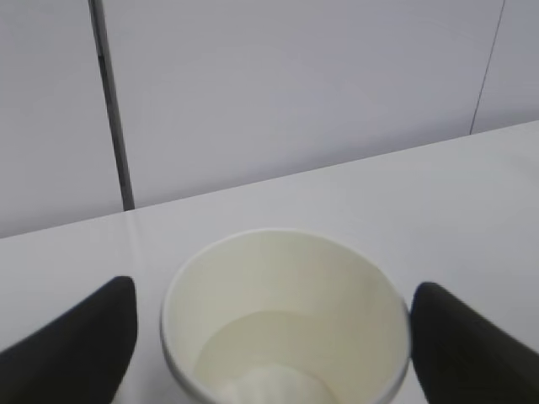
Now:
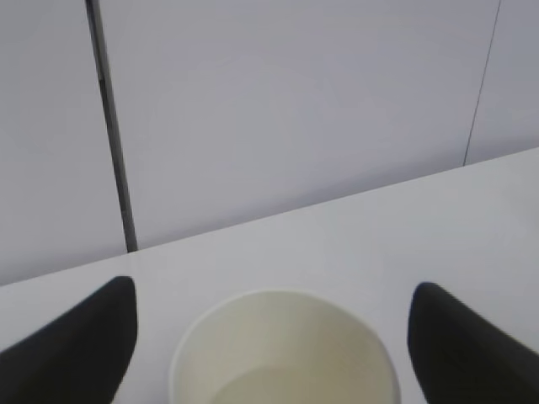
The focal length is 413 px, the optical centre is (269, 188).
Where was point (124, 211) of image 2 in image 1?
[120, 168]
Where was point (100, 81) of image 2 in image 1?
[94, 26]
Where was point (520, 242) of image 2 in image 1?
[527, 206]
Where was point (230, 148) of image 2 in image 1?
[230, 105]
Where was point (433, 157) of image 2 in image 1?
[439, 124]
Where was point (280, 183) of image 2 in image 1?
[281, 146]
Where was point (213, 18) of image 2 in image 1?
out of view
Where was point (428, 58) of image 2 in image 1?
[437, 17]
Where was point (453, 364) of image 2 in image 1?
on the gripper
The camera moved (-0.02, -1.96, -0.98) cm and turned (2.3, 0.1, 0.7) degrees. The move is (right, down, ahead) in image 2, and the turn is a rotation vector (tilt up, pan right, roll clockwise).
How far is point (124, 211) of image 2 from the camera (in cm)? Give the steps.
Same point in image 1: (120, 168)
Lens distortion: small
With the camera's turn undone = (120, 168) rotated by (-2.3, -0.1, -0.7) degrees = (119, 186)
Disparity in y = 186 - 211 = -25 px
Pixels from centre = 186 - 188 = -2 px
Depth = (focal length * move down - pixels from centre * move ahead) / disparity = (413 * (-1.96) - (-2) * (-0.98)) / (-25) = (-809.48 - 1.96) / (-25) = -811.44 / (-25) = 32.5 cm
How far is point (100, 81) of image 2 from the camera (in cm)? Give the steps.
Same point in image 1: (94, 26)
Lens distortion: small
With the camera's turn undone = (94, 26) rotated by (-2.3, -0.1, -0.7) degrees = (94, 47)
Disparity in y = 47 - 81 = -34 px
Pixels from centre = 47 - 188 = -141 px
Depth = (focal length * move down - pixels from centre * move ahead) / disparity = (413 * (-1.96) - (-141) * (-0.98)) / (-34) = (-809.48 - 138.18) / (-34) = -947.66 / (-34) = 27.9 cm
